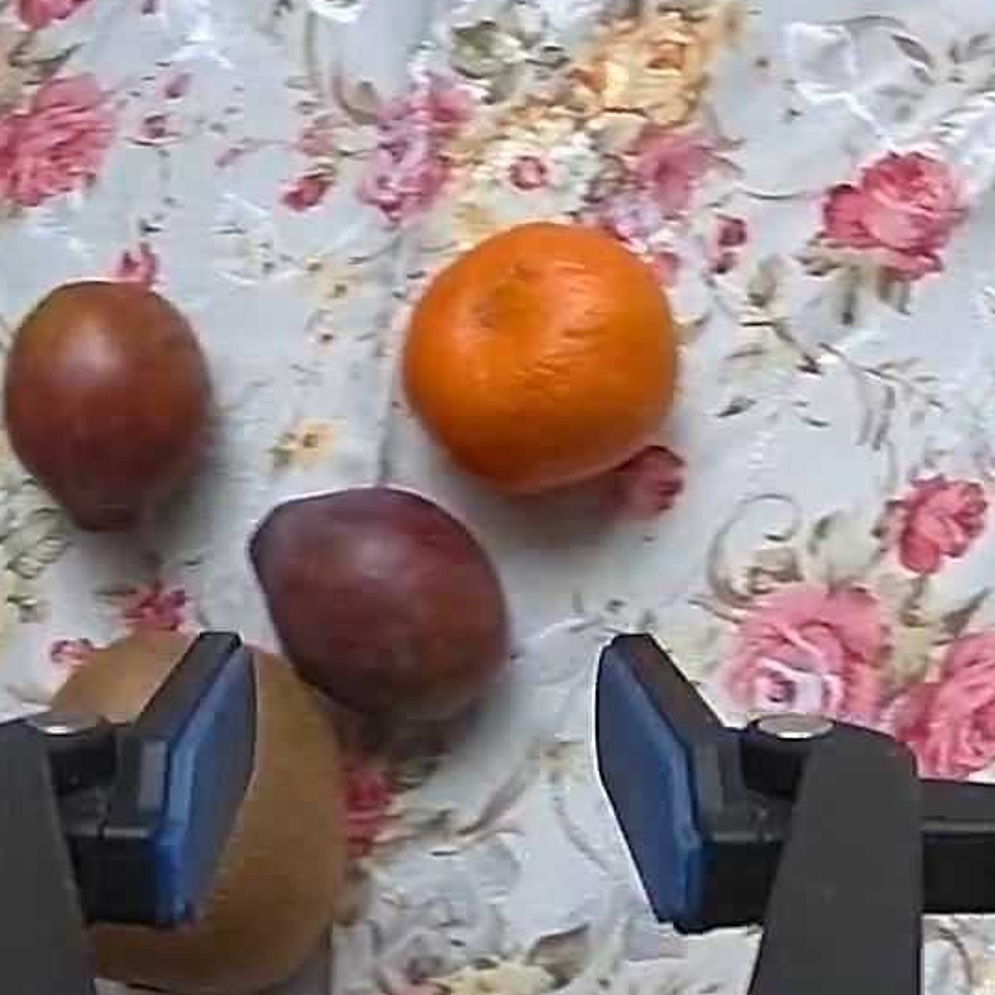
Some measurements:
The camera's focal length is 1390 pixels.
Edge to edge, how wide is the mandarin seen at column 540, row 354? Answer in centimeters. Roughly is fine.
4 cm
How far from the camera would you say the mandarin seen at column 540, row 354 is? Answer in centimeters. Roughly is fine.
20 cm
